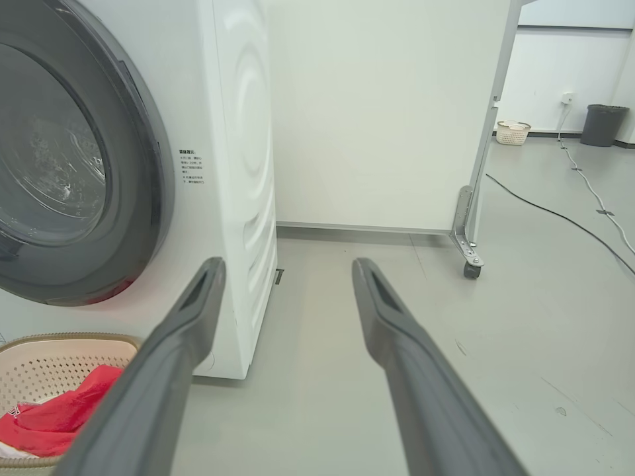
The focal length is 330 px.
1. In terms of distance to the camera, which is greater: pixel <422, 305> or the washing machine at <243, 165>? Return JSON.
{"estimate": "pixel <422, 305>"}
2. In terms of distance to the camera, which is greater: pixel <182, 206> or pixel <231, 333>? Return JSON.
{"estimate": "pixel <231, 333>"}
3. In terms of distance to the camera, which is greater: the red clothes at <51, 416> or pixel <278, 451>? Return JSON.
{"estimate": "pixel <278, 451>"}
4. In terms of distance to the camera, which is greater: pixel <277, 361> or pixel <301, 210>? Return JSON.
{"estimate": "pixel <301, 210>"}
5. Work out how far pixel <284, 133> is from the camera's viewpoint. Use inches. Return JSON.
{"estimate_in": 35.8}
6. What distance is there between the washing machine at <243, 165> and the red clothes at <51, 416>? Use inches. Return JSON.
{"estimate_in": 17.2}
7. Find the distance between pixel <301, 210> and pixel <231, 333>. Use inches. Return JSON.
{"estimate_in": 22.5}
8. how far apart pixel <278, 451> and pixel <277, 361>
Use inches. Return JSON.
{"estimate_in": 7.3}
